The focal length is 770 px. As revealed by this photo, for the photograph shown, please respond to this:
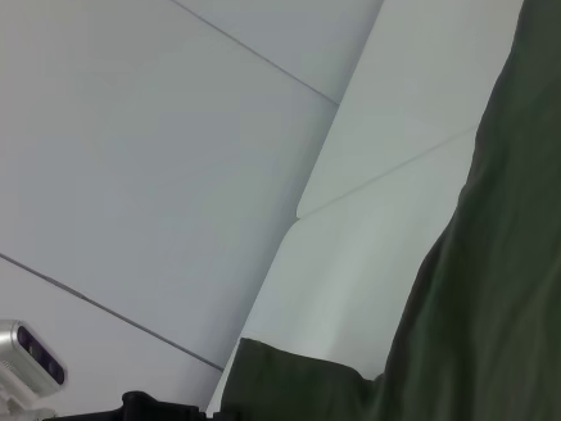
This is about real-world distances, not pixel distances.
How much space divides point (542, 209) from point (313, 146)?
0.57 m

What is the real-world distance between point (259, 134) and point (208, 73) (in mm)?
102

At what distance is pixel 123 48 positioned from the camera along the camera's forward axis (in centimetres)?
95.8

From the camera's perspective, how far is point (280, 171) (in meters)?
1.01

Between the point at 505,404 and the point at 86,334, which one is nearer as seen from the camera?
the point at 505,404

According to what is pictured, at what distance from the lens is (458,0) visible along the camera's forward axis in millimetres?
824

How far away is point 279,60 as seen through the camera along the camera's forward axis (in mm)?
1043

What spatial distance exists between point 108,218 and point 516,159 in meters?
0.52

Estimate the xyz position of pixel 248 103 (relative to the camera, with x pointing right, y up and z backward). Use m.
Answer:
(-0.042, 0.140, -1.012)

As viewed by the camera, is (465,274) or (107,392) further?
(107,392)

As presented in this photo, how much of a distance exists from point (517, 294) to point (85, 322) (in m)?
0.55

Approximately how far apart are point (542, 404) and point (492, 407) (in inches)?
1.40

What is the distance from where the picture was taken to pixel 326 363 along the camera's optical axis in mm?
578

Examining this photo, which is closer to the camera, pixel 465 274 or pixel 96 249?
pixel 465 274

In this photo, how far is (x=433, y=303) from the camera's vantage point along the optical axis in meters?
0.52

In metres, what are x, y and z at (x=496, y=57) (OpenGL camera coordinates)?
(0.181, 0.129, -0.666)

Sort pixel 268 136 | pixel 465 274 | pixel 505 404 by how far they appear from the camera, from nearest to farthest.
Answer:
pixel 505 404 → pixel 465 274 → pixel 268 136

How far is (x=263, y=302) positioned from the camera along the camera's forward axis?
35.39 inches

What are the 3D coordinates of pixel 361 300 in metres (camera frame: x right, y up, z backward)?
(0.068, -0.076, -0.658)

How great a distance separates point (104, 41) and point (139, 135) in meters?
0.12

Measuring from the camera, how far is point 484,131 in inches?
23.46

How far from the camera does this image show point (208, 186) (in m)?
0.96

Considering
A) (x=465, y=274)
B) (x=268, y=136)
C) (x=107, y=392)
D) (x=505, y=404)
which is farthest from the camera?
(x=268, y=136)
